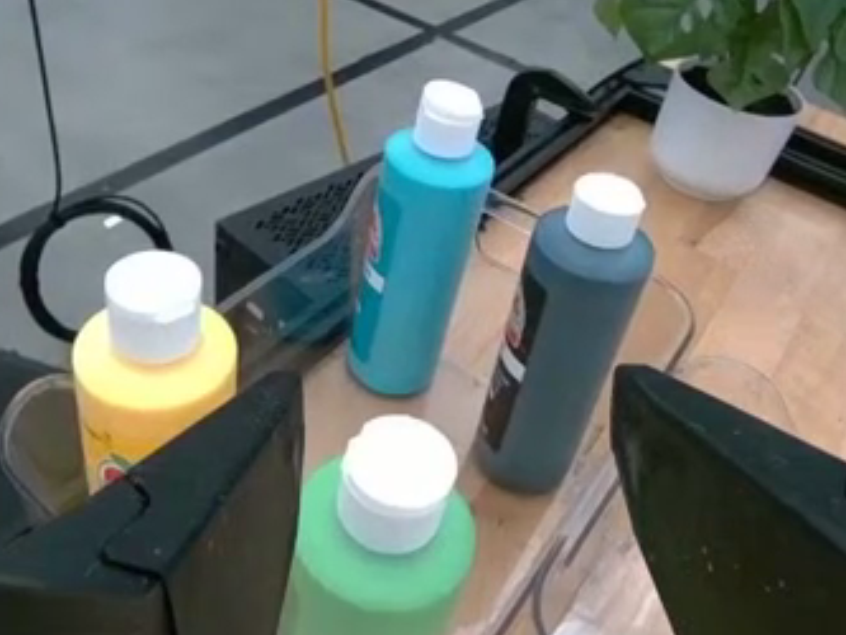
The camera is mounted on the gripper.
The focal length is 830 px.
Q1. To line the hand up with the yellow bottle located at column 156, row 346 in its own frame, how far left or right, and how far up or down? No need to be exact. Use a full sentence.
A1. In the gripper's frame, pointing the fingers straight at the yellow bottle located at column 156, row 346 calls for a shift of 7 centimeters to the left and 5 centimeters down.

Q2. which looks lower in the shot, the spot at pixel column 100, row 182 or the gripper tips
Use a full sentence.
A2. The gripper tips are lower in the shot.

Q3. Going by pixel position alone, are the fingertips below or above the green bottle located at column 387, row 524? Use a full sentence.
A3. The fingertips appear above the green bottle located at column 387, row 524 in the photo.

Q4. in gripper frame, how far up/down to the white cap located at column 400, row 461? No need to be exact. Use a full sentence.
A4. In the tool frame, the vertical correction needed to align with the white cap located at column 400, row 461 is 6 centimeters down.

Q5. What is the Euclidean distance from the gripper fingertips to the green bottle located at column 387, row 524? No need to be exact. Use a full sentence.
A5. Measured at the fingertips, my distance to the green bottle located at column 387, row 524 is 10 centimeters.

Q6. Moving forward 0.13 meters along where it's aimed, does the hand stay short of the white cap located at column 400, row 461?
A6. Nope

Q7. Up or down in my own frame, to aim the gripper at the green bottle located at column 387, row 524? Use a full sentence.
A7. In the gripper's own frame, the vertical direction toward the green bottle located at column 387, row 524 is down.

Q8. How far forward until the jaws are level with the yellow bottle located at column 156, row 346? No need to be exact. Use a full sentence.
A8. The remaining forward travel before the fingers are even with the yellow bottle located at column 156, row 346 is 11 centimeters.

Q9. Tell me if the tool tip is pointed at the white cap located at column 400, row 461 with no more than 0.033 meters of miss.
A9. Nope

